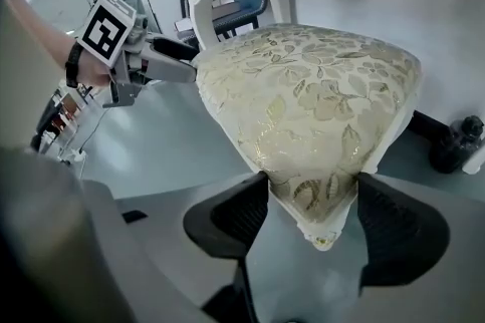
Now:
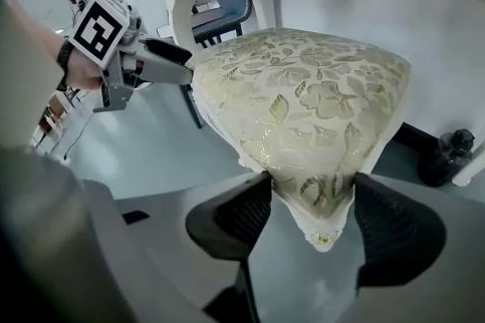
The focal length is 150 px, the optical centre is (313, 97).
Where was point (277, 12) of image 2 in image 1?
[292, 5]
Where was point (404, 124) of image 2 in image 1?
[416, 113]
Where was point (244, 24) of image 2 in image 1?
[260, 17]
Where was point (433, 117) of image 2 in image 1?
[443, 106]
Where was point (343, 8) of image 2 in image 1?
[358, 1]
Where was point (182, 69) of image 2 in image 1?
moved
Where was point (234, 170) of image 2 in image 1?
hidden
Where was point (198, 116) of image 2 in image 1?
hidden
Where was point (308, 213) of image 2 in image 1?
moved
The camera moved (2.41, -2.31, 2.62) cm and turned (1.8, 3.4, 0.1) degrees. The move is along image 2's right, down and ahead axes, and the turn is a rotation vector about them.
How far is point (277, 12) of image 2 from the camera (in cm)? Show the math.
Match in image 1: (292, 5)
Lens distortion: too large to triangulate
Depth by eye ≈ 63.2 cm
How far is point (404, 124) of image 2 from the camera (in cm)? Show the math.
Match in image 1: (416, 113)
Lens distortion: too large to triangulate
Depth by eye ≈ 50.5 cm
